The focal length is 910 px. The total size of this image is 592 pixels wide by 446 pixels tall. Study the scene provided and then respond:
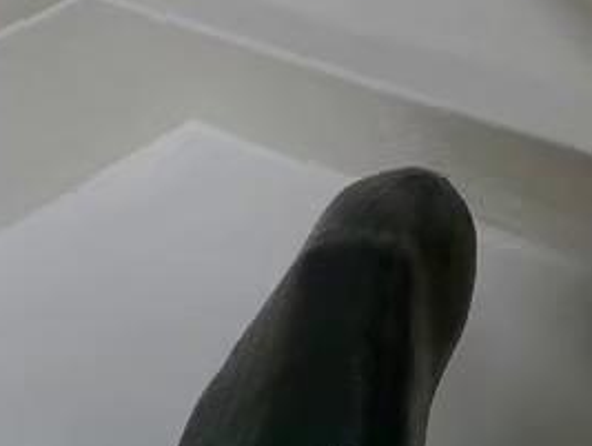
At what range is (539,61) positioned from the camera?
0.14 m

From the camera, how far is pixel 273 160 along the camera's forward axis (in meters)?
0.15

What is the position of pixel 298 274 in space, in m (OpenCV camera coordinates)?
(0.000, 0.004, 0.075)

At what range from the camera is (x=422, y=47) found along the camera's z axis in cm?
15.5

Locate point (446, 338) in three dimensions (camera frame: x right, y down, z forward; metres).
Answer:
(0.014, 0.011, 0.083)

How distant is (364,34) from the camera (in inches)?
6.30

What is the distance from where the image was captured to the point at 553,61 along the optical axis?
0.14 m

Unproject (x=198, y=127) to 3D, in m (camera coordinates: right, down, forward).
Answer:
(-0.016, -0.016, 0.154)

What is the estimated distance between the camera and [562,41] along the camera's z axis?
0.14 m

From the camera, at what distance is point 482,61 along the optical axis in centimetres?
14.9

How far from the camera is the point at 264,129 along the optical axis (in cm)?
14.5

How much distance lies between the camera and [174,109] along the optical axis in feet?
0.49
